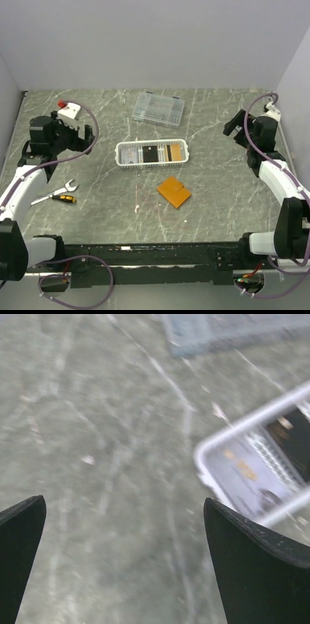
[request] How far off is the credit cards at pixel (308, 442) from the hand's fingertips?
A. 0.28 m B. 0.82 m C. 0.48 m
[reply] A
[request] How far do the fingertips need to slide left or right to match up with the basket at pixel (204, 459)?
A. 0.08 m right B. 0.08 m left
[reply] A
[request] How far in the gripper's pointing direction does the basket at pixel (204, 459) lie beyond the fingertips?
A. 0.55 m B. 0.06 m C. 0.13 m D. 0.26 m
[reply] C
